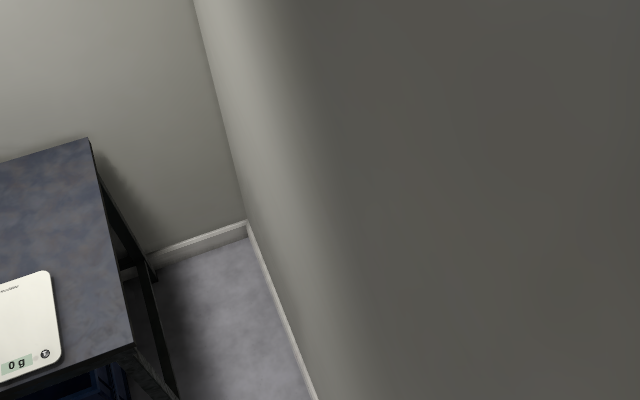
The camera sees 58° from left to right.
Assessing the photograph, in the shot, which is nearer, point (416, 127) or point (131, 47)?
point (416, 127)

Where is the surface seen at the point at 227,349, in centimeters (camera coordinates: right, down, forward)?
(-30.8, 49.8, 191.8)

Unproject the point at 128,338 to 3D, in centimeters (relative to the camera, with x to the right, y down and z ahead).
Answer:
(-39.0, 28.2, 117.4)

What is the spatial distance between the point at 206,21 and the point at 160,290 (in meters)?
1.145

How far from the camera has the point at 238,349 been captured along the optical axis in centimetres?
191.7

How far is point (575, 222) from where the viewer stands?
21.4 cm

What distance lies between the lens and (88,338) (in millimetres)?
1176

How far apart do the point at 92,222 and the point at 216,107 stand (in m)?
0.476

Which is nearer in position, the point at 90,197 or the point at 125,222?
the point at 90,197

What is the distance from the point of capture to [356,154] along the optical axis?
46.2 cm

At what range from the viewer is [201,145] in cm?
170.2

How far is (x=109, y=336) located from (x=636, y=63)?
1.184 metres

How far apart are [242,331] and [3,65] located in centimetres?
109.8

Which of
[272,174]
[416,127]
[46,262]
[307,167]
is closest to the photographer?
[416,127]

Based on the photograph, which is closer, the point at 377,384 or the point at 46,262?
the point at 377,384

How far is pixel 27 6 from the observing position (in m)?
1.188

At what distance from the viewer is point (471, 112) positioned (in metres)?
0.261

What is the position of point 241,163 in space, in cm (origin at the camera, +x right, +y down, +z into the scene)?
(-21.0, -9.8, 154.2)

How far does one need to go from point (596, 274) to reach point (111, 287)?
117.7cm

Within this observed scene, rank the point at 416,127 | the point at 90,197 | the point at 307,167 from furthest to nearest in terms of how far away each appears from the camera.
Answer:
the point at 90,197, the point at 307,167, the point at 416,127

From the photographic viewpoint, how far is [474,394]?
0.384 meters

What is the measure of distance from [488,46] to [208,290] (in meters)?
1.909

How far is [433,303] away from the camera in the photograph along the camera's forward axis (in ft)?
1.319
